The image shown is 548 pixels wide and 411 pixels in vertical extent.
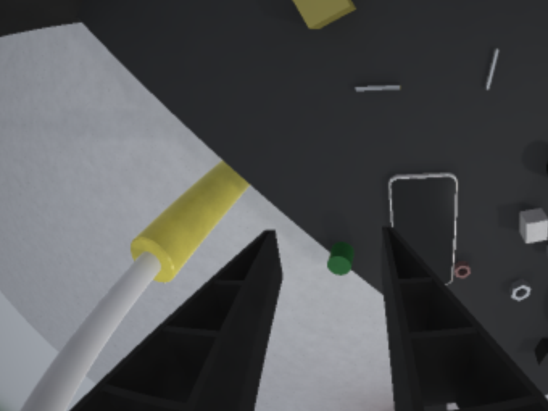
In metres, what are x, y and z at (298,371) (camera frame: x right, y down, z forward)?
(0.103, 0.933, 1.760)

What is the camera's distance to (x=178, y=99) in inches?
15.40

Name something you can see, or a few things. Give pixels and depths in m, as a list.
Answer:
- cube [534,224]: 0.288 m
- phone [427,216]: 0.348 m
- cap [340,258]: 0.388 m

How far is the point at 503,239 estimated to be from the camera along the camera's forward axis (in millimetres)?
336

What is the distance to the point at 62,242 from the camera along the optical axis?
76.90 inches

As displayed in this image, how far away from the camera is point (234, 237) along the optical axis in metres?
1.391

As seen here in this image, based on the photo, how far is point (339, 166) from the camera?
0.365 metres

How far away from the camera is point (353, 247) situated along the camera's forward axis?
410mm

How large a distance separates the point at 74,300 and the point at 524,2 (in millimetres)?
2927

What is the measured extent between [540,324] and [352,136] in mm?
409

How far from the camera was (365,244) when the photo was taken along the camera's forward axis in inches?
15.85

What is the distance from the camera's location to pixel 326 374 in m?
1.704

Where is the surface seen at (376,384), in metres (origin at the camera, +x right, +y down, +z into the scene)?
(0.517, 0.998, 1.635)

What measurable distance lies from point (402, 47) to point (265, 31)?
5.51 inches
